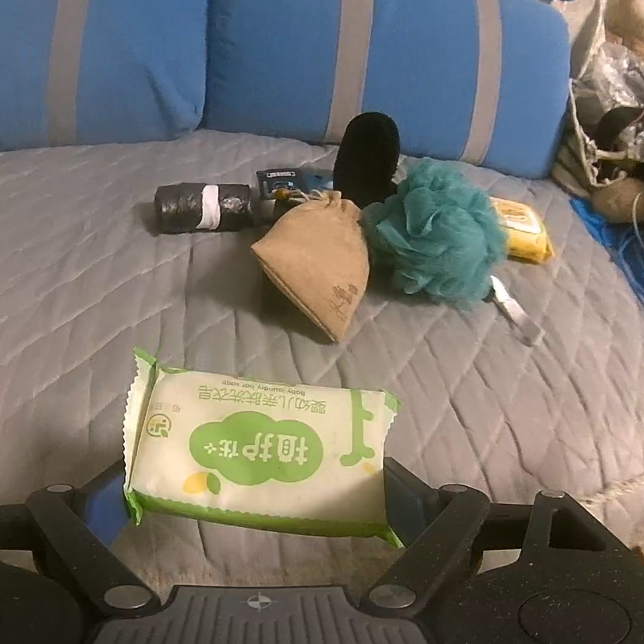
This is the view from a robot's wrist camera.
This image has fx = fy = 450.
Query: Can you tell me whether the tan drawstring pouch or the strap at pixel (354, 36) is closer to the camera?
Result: That's the tan drawstring pouch.
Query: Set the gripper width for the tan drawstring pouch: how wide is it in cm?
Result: 8.6 cm or so.
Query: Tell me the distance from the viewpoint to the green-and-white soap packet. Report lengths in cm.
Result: Close to 13.4 cm.
